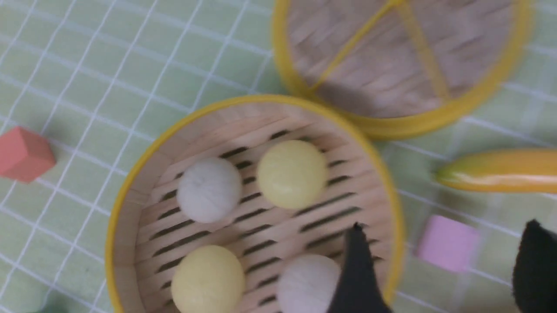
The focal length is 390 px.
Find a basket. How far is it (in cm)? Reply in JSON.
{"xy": [233, 129], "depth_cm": 34.8}
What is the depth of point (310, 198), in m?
0.31
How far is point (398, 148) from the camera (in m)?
0.35
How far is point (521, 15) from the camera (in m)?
0.33
